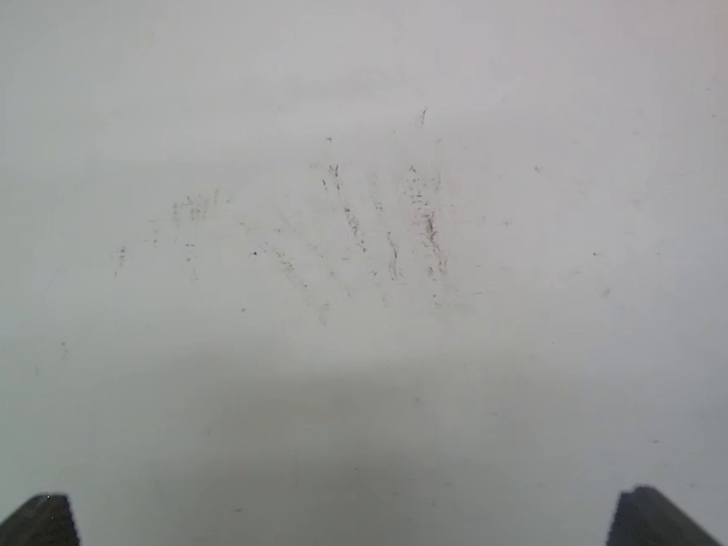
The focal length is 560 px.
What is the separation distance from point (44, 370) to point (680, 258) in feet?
0.75

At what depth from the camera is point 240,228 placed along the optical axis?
22.9cm

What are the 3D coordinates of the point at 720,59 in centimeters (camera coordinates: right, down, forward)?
(15.8, -9.0, 24.7)

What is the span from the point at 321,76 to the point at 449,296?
0.431ft

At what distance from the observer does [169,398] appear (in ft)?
0.64

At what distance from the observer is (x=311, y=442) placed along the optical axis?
0.601 ft

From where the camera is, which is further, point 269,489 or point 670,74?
point 670,74

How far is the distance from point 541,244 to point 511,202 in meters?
0.02

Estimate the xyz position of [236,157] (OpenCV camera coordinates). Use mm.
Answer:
(-58, -50, 251)

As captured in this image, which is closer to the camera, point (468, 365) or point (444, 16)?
point (468, 365)

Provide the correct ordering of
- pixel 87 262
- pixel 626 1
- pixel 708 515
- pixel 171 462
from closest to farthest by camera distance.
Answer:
1. pixel 708 515
2. pixel 171 462
3. pixel 87 262
4. pixel 626 1

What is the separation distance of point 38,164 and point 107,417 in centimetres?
13.6

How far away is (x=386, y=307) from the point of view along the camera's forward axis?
0.20 meters

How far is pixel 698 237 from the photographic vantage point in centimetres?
20.4

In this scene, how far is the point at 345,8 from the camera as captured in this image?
0.30 metres

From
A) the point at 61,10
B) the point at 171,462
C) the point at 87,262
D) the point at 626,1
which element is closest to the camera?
the point at 171,462

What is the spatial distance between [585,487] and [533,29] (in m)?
0.20

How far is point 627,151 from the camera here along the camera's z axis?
0.744ft

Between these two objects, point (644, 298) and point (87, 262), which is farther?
point (87, 262)

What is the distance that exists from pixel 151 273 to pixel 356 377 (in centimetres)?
9.3

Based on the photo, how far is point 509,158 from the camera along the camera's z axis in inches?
9.12

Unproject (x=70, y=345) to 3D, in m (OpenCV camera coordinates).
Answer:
(-0.109, 0.024, 0.210)

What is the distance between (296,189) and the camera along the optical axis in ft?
0.78
